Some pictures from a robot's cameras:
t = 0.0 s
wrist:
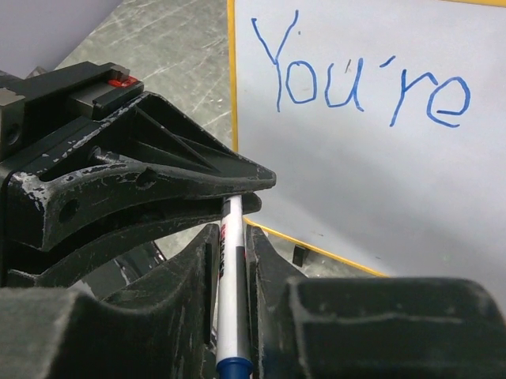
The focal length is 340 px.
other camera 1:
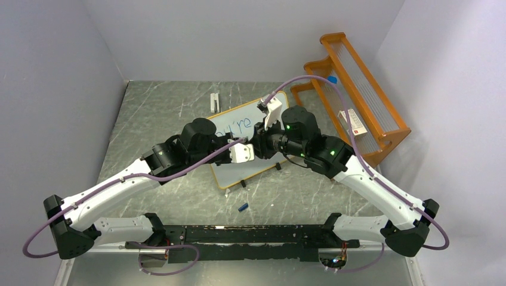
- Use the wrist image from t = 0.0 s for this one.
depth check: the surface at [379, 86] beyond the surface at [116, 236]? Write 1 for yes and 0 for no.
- 1
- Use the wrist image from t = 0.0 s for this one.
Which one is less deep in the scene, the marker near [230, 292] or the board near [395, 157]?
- The marker
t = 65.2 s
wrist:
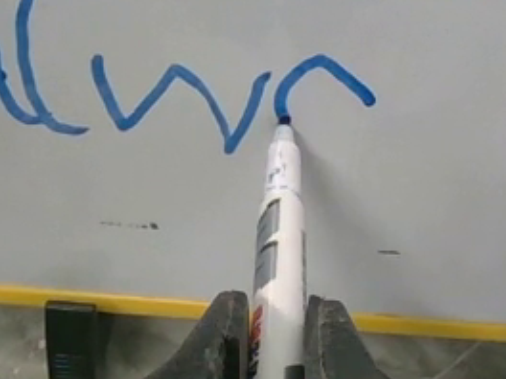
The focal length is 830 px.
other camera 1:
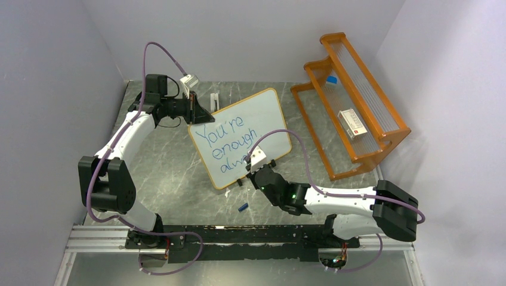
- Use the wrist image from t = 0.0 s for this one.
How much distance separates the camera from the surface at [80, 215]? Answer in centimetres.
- 10.6 centimetres
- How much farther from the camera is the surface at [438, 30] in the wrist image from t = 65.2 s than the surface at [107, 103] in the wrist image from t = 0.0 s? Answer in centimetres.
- 5.8 centimetres
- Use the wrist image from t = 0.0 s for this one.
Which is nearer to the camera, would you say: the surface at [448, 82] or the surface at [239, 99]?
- The surface at [448, 82]
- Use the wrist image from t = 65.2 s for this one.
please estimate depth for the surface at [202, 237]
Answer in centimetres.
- 22.3 centimetres
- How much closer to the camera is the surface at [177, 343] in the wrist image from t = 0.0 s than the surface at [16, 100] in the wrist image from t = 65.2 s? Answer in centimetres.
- 14.2 centimetres
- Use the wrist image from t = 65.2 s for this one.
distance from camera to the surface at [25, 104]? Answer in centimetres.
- 20.4 centimetres
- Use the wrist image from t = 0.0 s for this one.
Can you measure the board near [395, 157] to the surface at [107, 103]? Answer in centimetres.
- 23.1 centimetres
